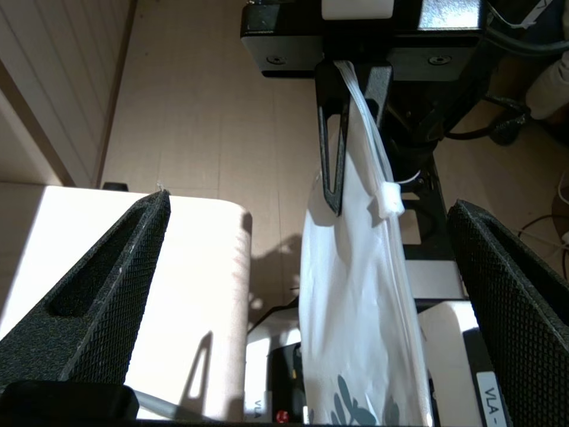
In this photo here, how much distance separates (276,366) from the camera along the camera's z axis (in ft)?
2.63

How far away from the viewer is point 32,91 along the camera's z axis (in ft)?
2.56

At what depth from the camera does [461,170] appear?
4.773 feet

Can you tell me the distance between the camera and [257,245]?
120.2 cm

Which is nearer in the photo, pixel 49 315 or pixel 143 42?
pixel 49 315

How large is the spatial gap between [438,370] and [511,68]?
1.55 meters

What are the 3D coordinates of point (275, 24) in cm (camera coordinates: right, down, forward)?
(-0.4, -8.7, 17.9)

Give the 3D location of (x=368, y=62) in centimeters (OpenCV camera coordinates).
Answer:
(3.8, -6.8, 17.7)

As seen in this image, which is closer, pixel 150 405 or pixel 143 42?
pixel 150 405

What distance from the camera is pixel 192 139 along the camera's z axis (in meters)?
1.34

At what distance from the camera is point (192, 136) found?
1.34 metres

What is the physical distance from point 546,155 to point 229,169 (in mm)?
1272

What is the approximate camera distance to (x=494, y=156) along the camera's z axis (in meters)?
1.52

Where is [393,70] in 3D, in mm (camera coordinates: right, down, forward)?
(54, -70, 192)

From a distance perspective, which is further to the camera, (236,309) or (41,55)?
(41,55)

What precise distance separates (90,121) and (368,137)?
116.2cm

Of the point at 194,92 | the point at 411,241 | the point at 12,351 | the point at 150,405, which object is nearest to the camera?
the point at 12,351

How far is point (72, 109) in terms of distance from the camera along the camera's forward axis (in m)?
0.98

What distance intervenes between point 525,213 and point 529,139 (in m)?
0.38

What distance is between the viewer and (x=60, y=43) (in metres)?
0.91

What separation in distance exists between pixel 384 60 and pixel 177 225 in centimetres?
26.8

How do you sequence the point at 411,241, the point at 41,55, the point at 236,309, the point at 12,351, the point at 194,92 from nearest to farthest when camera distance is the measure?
1. the point at 12,351
2. the point at 236,309
3. the point at 411,241
4. the point at 41,55
5. the point at 194,92

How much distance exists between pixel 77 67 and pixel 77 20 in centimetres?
11.9
